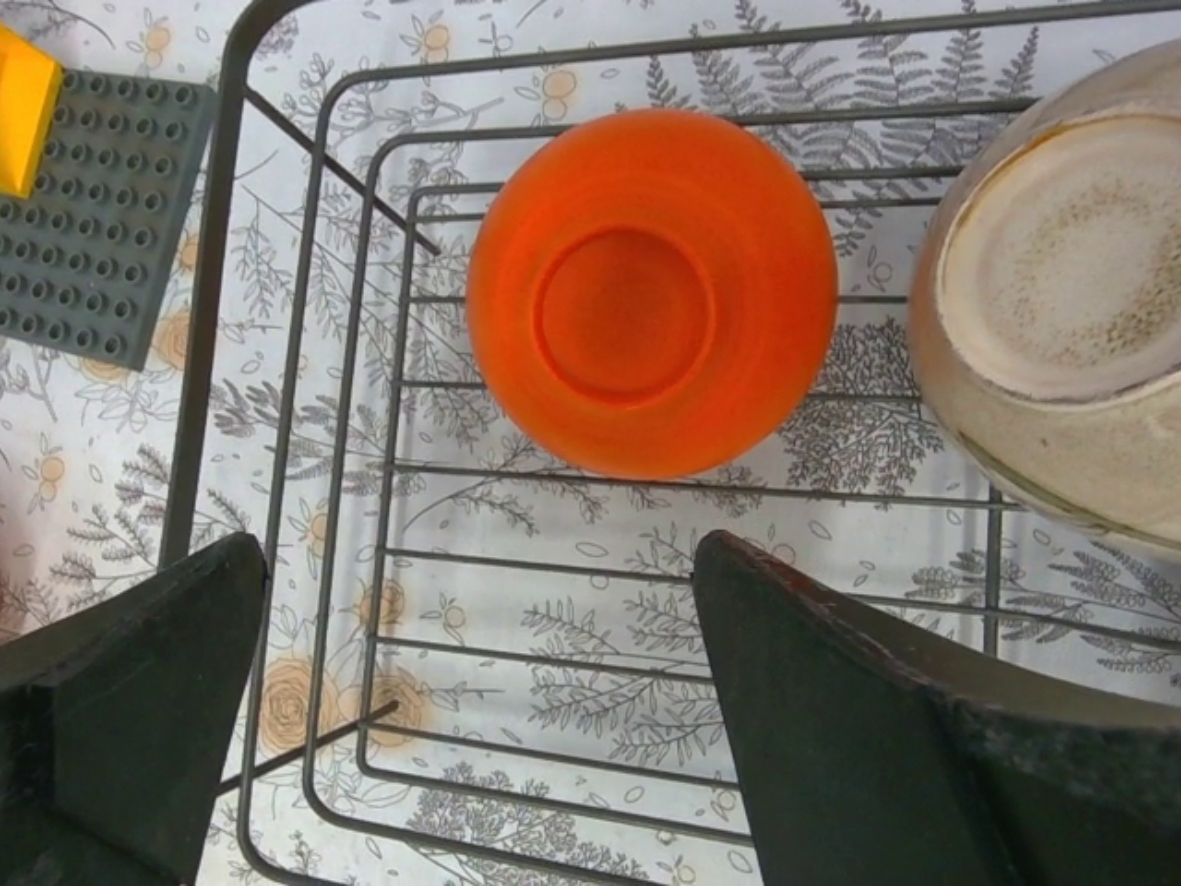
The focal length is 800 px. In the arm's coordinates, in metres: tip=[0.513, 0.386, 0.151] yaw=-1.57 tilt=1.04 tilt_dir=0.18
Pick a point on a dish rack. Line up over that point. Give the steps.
Dish rack: pixel (390, 268)
Going straight down, the gripper lands at: (599, 556)
Gap right in the image ≈ -0.080 m
Gap up in the image ≈ 0.114 m
Image right, in the arm's axes = (cos(yaw), sin(yaw)) = (cos(-1.57), sin(-1.57)) = (0.001, -1.000)
Image up, in the arm's axes = (-sin(yaw), cos(yaw)) = (1.000, 0.001)
Move = gap right · image right + gap up · image up = -0.080 · (0.001, -1.000) + 0.114 · (1.000, 0.001) = (0.114, 0.080) m
New position = tip + move = (0.513, 0.386) + (0.114, 0.080) = (0.627, 0.466) m
Length of the move = √(0.114² + 0.080²) = 0.139 m
Lined up already (within 0.02 m)? 0.139 ≥ 0.02, so no
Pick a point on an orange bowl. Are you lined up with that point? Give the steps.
Orange bowl: pixel (650, 263)
Going straight down, the gripper lands at: (599, 556)
Gap right in the image ≈ 0.029 m
Gap up in the image ≈ 0.071 m
Image right, in the arm's axes = (cos(yaw), sin(yaw)) = (cos(-1.57), sin(-1.57)) = (0.001, -1.000)
Image up, in the arm's axes = (-sin(yaw), cos(yaw)) = (1.000, 0.001)
Move = gap right · image right + gap up · image up = 0.029 · (0.001, -1.000) + 0.071 · (1.000, 0.001) = (0.071, -0.029) m
New position = tip + move = (0.513, 0.386) + (0.071, -0.029) = (0.584, 0.357) m
Length of the move = √(0.071² + (-0.029)²) = 0.077 m
Lined up (within 0.02 m)? 0.077 ≥ 0.02, so no
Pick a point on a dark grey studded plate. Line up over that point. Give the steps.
Dark grey studded plate: pixel (52, 259)
Going straight down, the gripper lands at: (599, 556)
Gap right in the image ≈ -0.237 m
Gap up in the image ≈ 0.132 m
Image right, in the arm's axes = (cos(yaw), sin(yaw)) = (cos(-1.57), sin(-1.57)) = (0.001, -1.000)
Image up, in the arm's axes = (-sin(yaw), cos(yaw)) = (1.000, 0.001)
Move = gap right · image right + gap up · image up = -0.237 · (0.001, -1.000) + 0.132 · (1.000, 0.001) = (0.132, 0.237) m
New position = tip + move = (0.513, 0.386) + (0.132, 0.237) = (0.645, 0.623) m
Length of the move = √(0.132² + 0.237²) = 0.271 m
Lined up already (within 0.02 m)? 0.271 ≥ 0.02, so no
